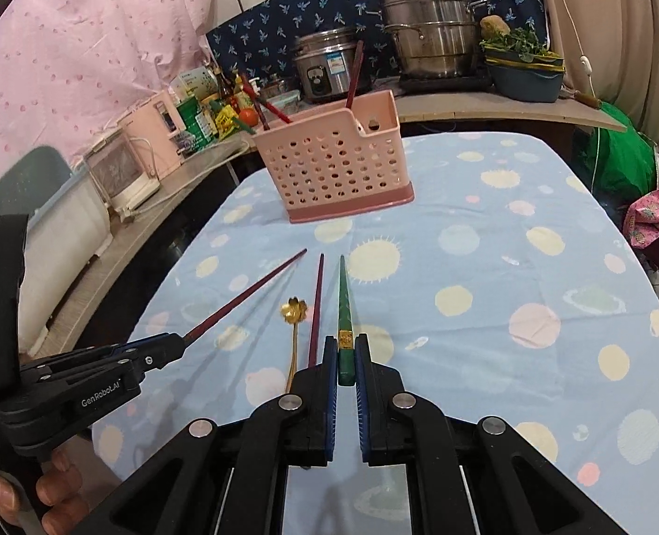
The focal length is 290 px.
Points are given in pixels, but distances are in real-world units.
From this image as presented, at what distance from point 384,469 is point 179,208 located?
78.8 cm

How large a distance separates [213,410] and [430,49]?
906mm

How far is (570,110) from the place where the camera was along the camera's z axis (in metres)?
0.463

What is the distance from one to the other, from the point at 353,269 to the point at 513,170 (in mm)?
301

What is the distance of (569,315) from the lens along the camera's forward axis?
187 millimetres

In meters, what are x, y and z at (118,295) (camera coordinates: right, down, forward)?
(-0.614, 0.076, 0.675)

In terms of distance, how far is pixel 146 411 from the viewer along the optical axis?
0.257m

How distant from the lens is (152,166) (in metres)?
0.704

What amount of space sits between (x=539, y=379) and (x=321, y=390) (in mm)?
185

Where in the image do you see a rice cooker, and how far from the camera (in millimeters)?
(328, 65), 771 millimeters

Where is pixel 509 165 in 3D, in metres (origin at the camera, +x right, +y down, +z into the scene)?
(0.285, -0.166, 0.378)

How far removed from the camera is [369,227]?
0.360 meters

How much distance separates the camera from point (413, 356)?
0.223m

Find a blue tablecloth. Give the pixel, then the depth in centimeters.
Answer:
(485,250), 27.3 centimeters

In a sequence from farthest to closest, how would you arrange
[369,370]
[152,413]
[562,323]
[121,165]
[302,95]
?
[302,95]
[121,165]
[152,413]
[562,323]
[369,370]

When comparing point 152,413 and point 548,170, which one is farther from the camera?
point 548,170

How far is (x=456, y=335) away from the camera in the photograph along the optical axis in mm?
221

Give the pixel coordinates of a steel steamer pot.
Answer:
[431, 30]

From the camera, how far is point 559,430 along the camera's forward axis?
0.131 m
